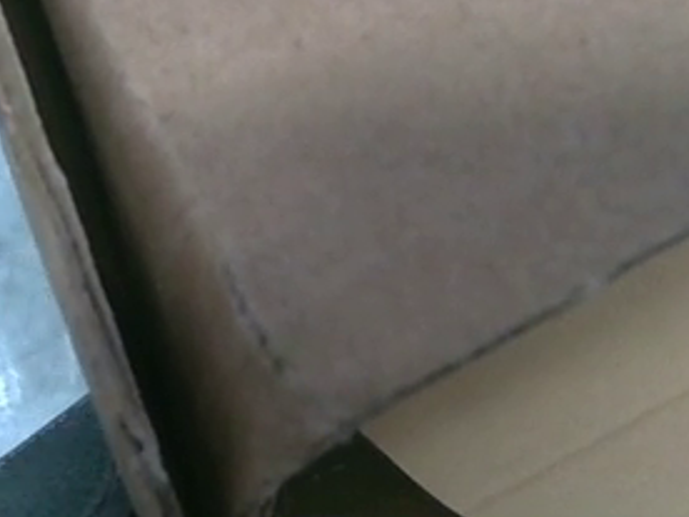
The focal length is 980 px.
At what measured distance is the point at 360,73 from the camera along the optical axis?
0.08 meters

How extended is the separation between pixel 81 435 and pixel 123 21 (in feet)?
0.13

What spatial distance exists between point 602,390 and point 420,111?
0.533 ft

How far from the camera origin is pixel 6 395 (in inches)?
8.56

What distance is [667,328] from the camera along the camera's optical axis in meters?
0.23

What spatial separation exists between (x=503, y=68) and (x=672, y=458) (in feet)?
0.55

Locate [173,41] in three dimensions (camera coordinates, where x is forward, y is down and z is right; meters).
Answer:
(0.082, -0.018, -0.015)

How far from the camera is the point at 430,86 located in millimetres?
81

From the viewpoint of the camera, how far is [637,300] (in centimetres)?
22.8

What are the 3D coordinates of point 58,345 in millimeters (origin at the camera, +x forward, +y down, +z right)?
(224, 20, -67)

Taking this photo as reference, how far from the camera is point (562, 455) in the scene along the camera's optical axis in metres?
0.23

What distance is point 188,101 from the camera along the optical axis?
3.15 inches

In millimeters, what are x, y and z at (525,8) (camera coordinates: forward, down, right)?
(83, -21, 15)

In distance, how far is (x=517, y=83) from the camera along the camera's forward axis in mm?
81

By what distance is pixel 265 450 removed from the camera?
0.08 metres
